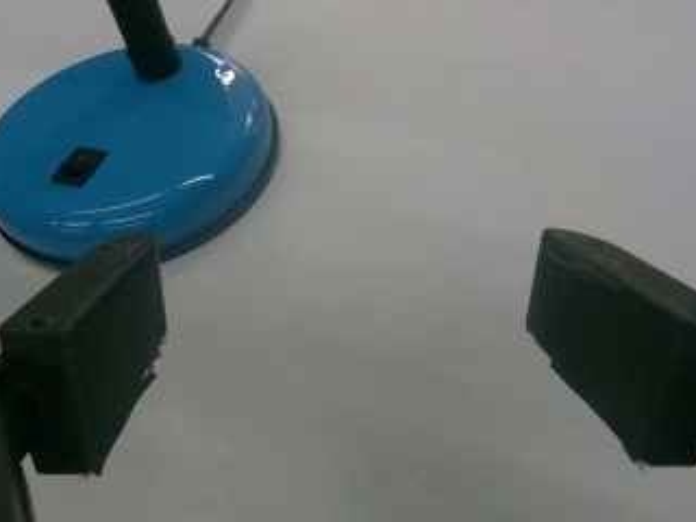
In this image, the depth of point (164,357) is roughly 6.6 inches.
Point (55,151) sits 7.9 inches from the camera.
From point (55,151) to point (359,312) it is 6.0 inches.
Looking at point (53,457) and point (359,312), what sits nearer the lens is point (53,457).
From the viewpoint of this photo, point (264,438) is 5.9 inches away.
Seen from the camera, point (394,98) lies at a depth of 10.0 inches.
